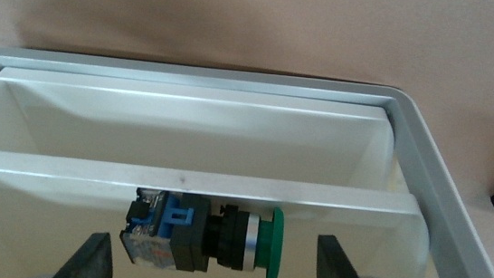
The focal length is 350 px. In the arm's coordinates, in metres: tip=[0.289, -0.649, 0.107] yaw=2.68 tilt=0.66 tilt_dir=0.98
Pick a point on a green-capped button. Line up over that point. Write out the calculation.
Green-capped button: pixel (202, 231)
Going straight down, the gripper lands at: (216, 238)
Error right in the image ~ -0.007 m
Error up in the image ~ 0.005 m
Image right, in the arm's axes = (cos(yaw), sin(yaw)) = (cos(2.68), sin(2.68)) = (-0.895, 0.445)
Image up, in the arm's axes = (-sin(yaw), cos(yaw)) = (-0.445, -0.895)
Move = error right * image right + error up * image up = -0.007 * (-0.895, 0.445) + 0.005 * (-0.445, -0.895) = (0.004, -0.008) m
Goal = tip + move = (0.289, -0.649) + (0.004, -0.008) = (0.293, -0.657) m
Length of the move = sqrt(0.004**2 + (-0.008)**2) = 0.009 m
Lined up to begin with (within 0.02 m)? 0.009 < 0.02, so yes
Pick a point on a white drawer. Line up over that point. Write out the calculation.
White drawer: pixel (188, 128)
Going straight down, the gripper lands at: (216, 238)
Error right in the image ~ -0.032 m
Error up in the image ~ -0.012 m, after correcting for the viewing angle (in raw pixels, the point is above the landing spot)
Image right, in the arm's axes = (cos(yaw), sin(yaw)) = (cos(2.68), sin(2.68)) = (-0.895, 0.445)
Image up, in the arm's axes = (-sin(yaw), cos(yaw)) = (-0.445, -0.895)
Move = error right * image right + error up * image up = -0.032 * (-0.895, 0.445) + (-0.012) * (-0.445, -0.895) = (0.034, -0.003) m
Goal = tip + move = (0.289, -0.649) + (0.034, -0.003) = (0.323, -0.652) m
Length of the move = sqrt(0.034**2 + (-0.003)**2) = 0.034 m
Lined up to begin with (within 0.02 m)? 0.034 >= 0.02, so no
